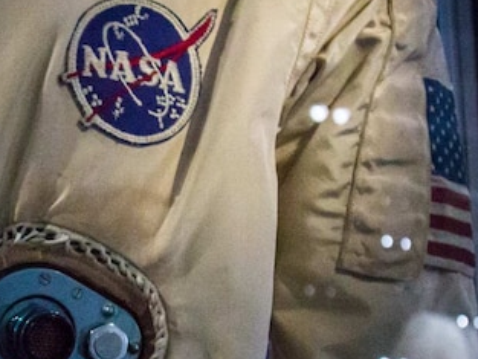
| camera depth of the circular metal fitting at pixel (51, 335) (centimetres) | 100.7 |
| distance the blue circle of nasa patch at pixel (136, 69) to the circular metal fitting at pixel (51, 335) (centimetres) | 16.3 |
